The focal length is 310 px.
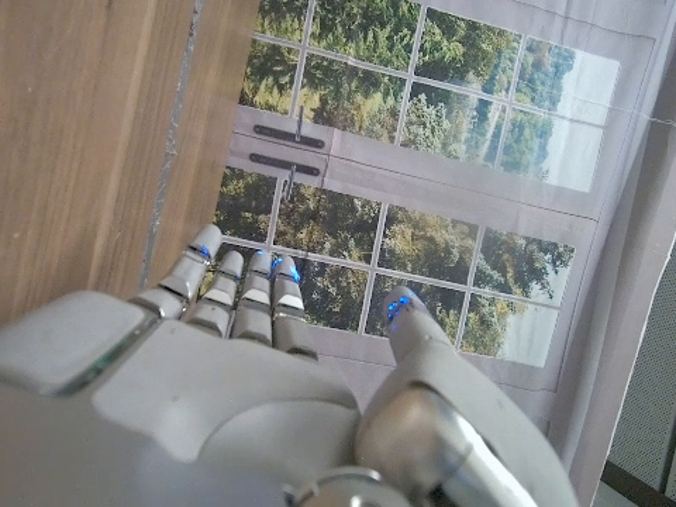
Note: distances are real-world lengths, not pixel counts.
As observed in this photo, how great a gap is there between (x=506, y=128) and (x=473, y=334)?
356 mm

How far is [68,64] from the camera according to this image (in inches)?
5.26

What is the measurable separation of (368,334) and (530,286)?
32.7 centimetres

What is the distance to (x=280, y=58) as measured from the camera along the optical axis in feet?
1.758

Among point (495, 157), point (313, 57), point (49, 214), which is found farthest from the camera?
point (495, 157)

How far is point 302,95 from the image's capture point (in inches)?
21.44

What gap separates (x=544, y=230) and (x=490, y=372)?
27.1cm

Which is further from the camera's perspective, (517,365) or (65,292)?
(517,365)

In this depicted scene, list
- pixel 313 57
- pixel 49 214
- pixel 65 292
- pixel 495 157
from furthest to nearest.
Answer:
pixel 495 157, pixel 313 57, pixel 65 292, pixel 49 214

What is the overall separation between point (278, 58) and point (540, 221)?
552 millimetres

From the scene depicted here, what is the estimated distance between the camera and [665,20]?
65.7cm

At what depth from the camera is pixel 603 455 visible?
679 millimetres

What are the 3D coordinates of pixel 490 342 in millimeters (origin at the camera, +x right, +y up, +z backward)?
(291, -160, -636)

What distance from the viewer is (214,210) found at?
498mm

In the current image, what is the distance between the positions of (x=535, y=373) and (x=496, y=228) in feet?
0.921

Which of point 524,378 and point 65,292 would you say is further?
point 524,378

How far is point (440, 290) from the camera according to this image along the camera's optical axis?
2.001ft

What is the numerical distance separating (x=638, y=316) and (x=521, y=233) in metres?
0.267

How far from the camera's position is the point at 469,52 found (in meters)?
0.598

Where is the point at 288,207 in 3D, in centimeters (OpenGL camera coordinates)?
(-8.9, 7.3, -54.4)

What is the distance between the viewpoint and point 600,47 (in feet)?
2.101

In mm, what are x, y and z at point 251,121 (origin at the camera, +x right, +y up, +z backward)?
(-148, 205, -527)
